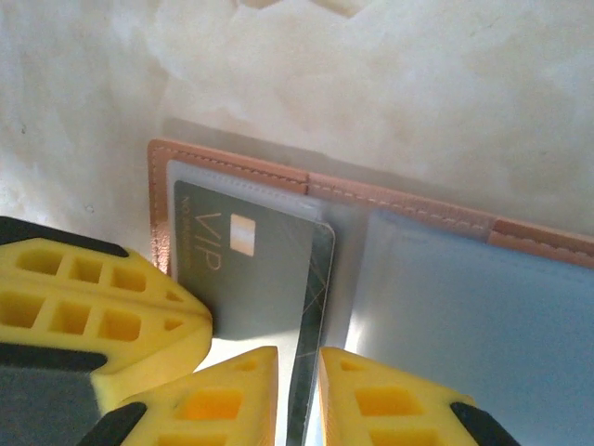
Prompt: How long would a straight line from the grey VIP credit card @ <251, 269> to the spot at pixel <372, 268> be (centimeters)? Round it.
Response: 4

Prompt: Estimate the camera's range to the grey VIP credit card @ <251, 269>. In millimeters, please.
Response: 106

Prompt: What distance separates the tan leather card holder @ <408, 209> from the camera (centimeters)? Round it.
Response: 9

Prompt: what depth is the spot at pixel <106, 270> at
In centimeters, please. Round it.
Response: 11

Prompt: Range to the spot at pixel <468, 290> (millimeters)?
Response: 77

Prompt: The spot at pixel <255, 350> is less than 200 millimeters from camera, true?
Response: yep

